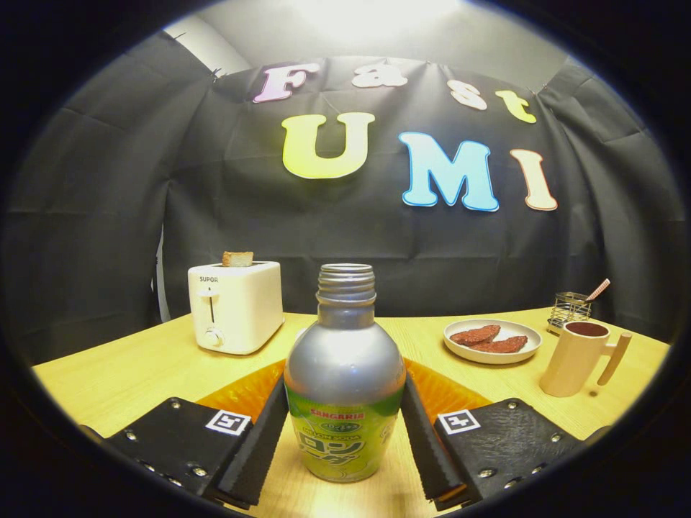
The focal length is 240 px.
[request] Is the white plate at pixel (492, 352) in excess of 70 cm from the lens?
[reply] No
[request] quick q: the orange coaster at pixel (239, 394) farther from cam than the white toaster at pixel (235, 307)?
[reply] No
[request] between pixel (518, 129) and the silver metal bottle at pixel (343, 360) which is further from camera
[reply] Looks like pixel (518, 129).
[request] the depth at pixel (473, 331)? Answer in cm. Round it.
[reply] Around 40 cm.
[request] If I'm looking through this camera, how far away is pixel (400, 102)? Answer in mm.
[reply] About 649 mm.
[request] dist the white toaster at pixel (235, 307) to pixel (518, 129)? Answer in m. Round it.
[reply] About 1.17 m apart.
